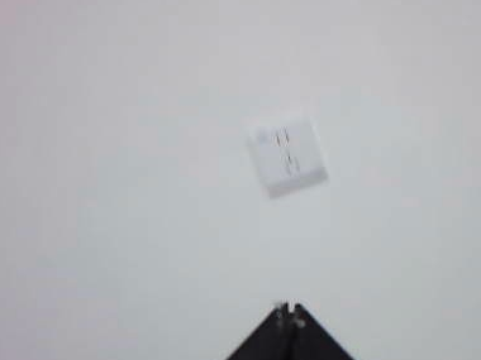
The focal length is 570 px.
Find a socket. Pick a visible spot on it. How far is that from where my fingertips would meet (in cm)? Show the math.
Where the fingertips would meet: at (288, 323), depth ~ 13.3 cm
Socket: at (287, 154), depth ~ 73.9 cm
Ahead = object depth - fingertip depth = 73.9 - 13.3 = 60.6 cm
Right of the fingertips ~ -0.2 cm
Down from the fingertips ~ -9.6 cm
Straight-line distance = sqrt(ahead**2 + right**2 + down**2) = sqrt(60.6**2 + (-0.2)**2 + (-9.6)**2) = 61.4 cm
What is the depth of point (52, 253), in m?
0.724
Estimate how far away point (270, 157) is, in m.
0.738
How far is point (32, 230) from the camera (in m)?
0.719
